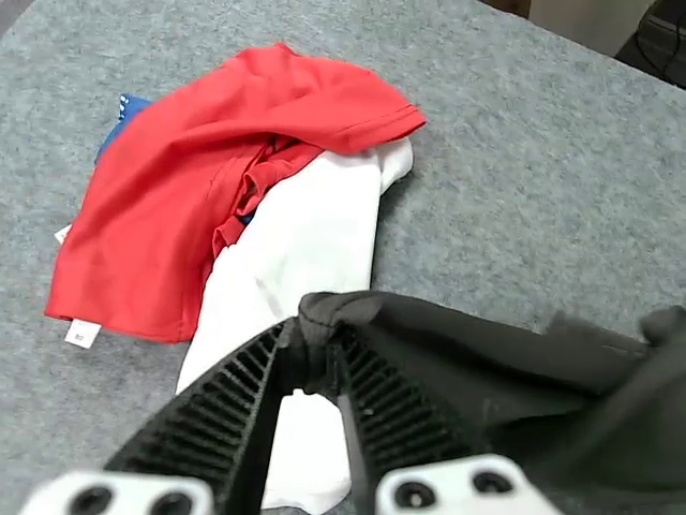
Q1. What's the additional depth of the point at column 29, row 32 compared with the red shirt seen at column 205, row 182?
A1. 4 inches more distance.

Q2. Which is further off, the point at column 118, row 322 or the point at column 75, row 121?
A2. The point at column 75, row 121, I'd say.

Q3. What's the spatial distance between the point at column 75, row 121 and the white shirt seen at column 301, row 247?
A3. Somewhere around 9 inches.

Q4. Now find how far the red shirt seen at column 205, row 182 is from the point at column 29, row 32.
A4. Just about 10 inches.

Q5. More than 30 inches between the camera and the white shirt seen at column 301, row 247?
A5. No

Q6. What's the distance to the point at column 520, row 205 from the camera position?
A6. 15 inches or so.

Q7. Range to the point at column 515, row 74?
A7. The depth is 16 inches.

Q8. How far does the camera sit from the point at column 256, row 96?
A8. Estimated at 14 inches.

